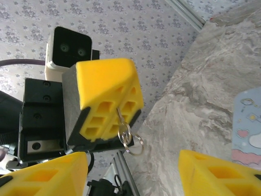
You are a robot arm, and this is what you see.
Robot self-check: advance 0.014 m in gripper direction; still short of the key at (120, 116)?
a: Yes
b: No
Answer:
a
